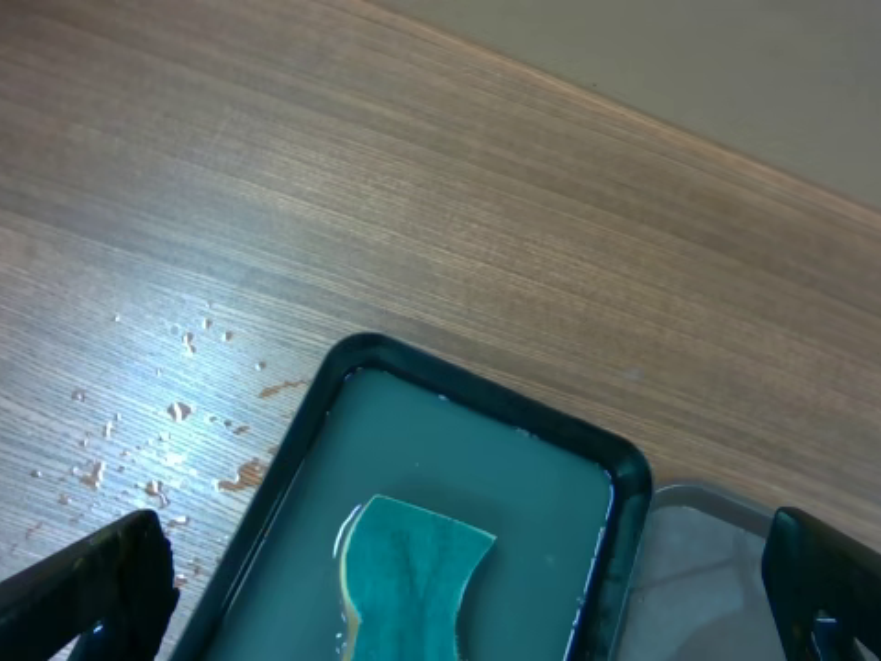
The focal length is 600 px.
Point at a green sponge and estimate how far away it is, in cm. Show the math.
Pixel: (413, 551)
Endpoints: (340, 570), (459, 607)
Span in pixels = √((459 - 340)² + (607 - 570)²) = 125 px
Real span ≈ 6.0 cm
Depth = focal length × real span / span in pixels = 600 × 6.0 / 125 = 28.8 cm
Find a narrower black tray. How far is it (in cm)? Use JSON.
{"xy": [364, 351], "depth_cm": 34.3}
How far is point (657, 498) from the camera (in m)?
0.348
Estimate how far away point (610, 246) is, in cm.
41.5
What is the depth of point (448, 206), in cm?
41.0
